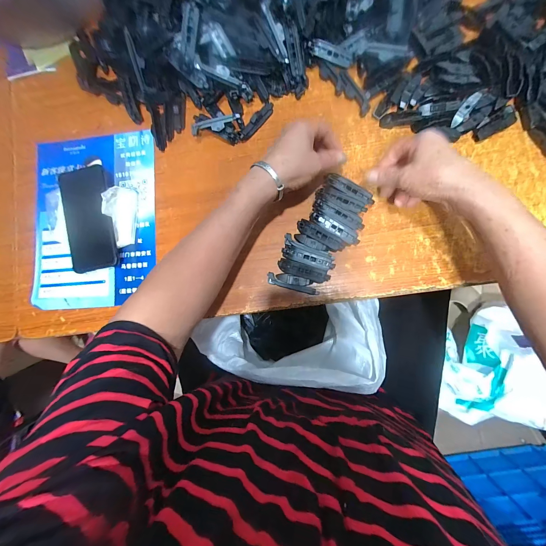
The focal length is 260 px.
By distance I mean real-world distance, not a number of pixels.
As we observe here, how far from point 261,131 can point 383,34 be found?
217mm

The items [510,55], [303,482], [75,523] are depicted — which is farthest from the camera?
[510,55]

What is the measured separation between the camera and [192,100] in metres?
0.413

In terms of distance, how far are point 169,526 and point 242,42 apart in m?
0.521

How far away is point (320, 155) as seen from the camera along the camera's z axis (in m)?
0.312

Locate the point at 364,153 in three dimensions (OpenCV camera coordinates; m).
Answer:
(0.136, -0.177, 0.380)

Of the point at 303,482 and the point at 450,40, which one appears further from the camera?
the point at 450,40

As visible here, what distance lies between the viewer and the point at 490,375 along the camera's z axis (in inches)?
25.16

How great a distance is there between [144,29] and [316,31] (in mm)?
249

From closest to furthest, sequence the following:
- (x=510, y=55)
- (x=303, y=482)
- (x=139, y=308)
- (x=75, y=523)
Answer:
(x=75, y=523) → (x=303, y=482) → (x=139, y=308) → (x=510, y=55)

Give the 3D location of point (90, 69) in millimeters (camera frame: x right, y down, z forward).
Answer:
(-314, -351, 442)

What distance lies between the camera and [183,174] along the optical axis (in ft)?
1.340

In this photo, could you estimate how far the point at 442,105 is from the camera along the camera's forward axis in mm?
358

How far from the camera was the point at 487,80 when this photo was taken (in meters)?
0.348

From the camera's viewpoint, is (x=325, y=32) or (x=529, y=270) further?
(x=325, y=32)

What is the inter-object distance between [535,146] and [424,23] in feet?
0.768

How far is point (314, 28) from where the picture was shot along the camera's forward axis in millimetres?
365

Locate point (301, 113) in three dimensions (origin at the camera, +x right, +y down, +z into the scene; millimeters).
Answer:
(44, -249, 400)

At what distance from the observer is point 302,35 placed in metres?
0.369

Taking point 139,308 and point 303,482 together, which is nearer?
point 303,482

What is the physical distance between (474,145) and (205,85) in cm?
39.5

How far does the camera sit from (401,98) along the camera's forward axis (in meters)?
0.366

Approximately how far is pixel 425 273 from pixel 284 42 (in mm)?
377
